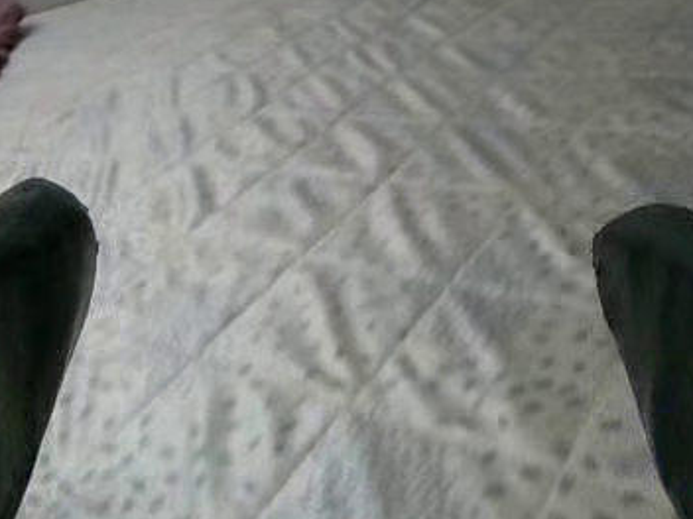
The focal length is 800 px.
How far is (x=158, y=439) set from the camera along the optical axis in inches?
15.24

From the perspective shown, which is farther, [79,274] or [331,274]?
[331,274]

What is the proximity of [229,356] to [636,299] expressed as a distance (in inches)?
13.70

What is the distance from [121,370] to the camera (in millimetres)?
437

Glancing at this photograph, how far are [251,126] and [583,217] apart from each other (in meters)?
0.323

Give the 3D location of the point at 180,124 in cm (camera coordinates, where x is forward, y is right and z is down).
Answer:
(73.2, -15.6, -12.6)

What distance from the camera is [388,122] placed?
0.642m

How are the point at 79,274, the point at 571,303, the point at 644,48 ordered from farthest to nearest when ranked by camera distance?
the point at 644,48 → the point at 571,303 → the point at 79,274

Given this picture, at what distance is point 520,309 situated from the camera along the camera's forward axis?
0.414 meters

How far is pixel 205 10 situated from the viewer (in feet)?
3.610

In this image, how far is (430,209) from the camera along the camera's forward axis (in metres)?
0.515

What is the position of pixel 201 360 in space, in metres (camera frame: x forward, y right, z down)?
(0.431, -0.078, 0.054)

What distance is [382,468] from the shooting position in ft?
1.136

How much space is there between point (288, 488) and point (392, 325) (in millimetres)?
110

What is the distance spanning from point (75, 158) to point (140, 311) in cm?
29.6

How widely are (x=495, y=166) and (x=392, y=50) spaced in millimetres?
291

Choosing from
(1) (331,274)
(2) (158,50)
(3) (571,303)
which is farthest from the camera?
(2) (158,50)

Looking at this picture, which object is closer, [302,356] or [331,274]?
[302,356]

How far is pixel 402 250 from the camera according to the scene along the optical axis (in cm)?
47.9

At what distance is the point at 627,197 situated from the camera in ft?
1.588

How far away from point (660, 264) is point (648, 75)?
58.8cm

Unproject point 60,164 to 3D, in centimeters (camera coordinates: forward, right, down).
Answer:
(71.7, -26.5, -8.8)

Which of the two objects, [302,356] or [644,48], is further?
[644,48]
